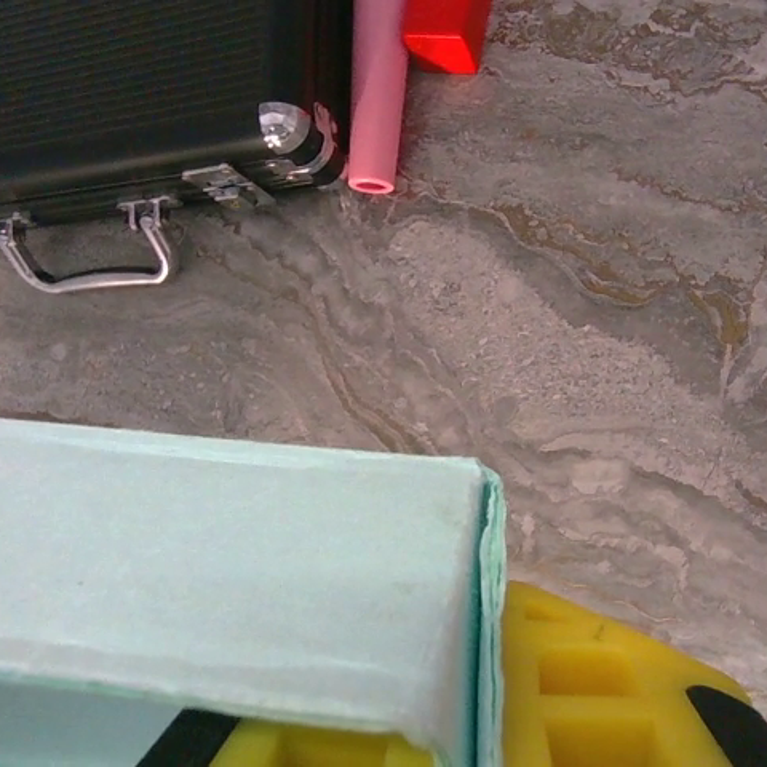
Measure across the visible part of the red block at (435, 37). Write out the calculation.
Actual size ≈ 3.9 cm
Opposite edges: (403, 37), (484, 37)
Apparent size = 484 - 403 = 81 px
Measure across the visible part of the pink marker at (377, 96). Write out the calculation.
Actual size ≈ 2.4 cm
Opposite edges: (353, 96), (404, 98)
Apparent size = √((404 - 353)² + (98 - 96)²) = 51 px
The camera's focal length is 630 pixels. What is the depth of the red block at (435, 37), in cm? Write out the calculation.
Depth = focal length × actual size / apparent size = 630 × 3.9 / 81 = 30.3 cm
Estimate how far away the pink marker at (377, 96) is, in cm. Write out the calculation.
Depth = focal length × actual size / apparent size = 630 × 2.4 / 51 = 29.6 cm
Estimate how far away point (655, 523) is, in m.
0.259
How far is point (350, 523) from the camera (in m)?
0.070
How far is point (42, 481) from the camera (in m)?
0.076
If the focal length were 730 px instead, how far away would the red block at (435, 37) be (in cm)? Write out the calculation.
Depth = focal length × actual size / apparent size = 730 × 3.9 / 81 = 35.1 cm
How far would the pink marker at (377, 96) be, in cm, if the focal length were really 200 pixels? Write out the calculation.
Depth = focal length × actual size / apparent size = 200 × 2.4 / 51 = 9.4 cm
